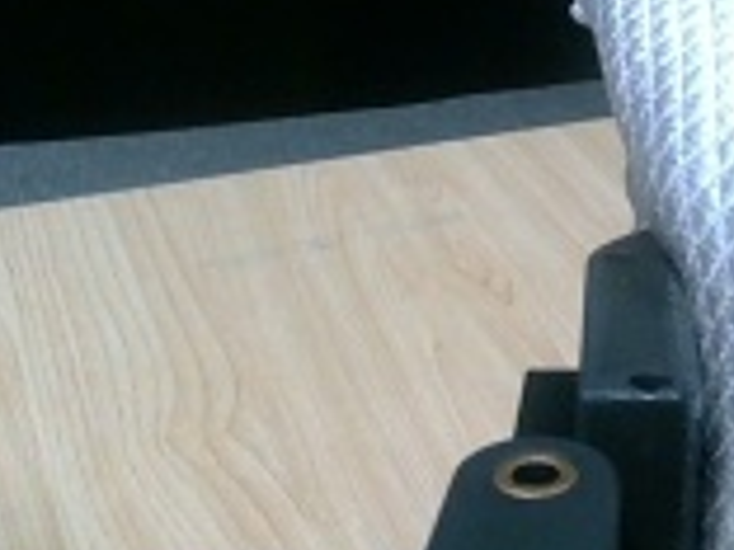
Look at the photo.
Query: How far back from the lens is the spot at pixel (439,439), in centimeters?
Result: 47.0
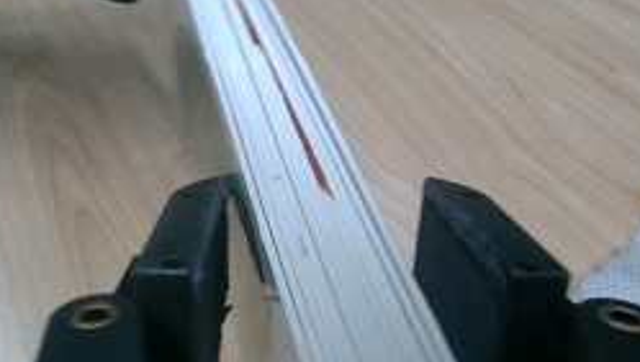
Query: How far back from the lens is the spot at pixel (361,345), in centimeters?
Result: 7.0
